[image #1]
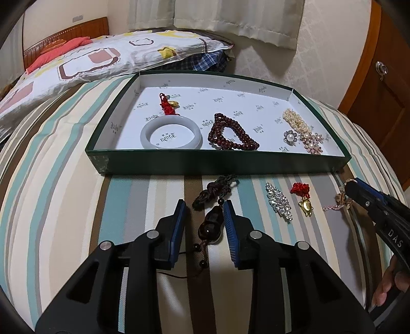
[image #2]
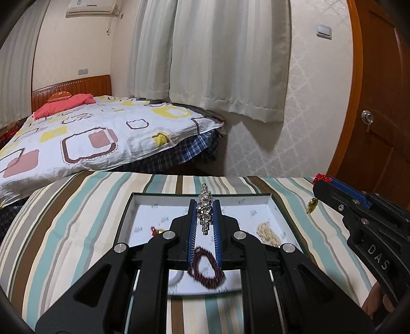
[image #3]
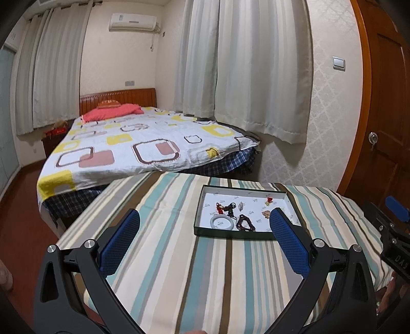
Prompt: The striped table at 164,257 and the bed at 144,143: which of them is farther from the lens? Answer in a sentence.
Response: For the striped table at 164,257 versus the bed at 144,143, the deeper object is the bed.

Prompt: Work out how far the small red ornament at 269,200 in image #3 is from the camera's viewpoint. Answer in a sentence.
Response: From where the picture was taken, the small red ornament at 269,200 in image #3 is about 21.6 in away.

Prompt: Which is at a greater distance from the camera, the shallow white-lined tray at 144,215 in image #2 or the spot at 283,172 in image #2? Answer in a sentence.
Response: Between the shallow white-lined tray at 144,215 in image #2 and the spot at 283,172 in image #2, the greater distance from the camera belongs to the spot at 283,172 in image #2.

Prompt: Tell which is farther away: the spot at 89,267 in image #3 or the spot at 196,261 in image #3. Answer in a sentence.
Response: When the spot at 89,267 in image #3 and the spot at 196,261 in image #3 are compared by camera distance, the farther is the spot at 196,261 in image #3.

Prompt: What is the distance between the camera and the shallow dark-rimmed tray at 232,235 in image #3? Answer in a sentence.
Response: Relative to the camera, the shallow dark-rimmed tray at 232,235 in image #3 sits at a depth of 15.4 in.

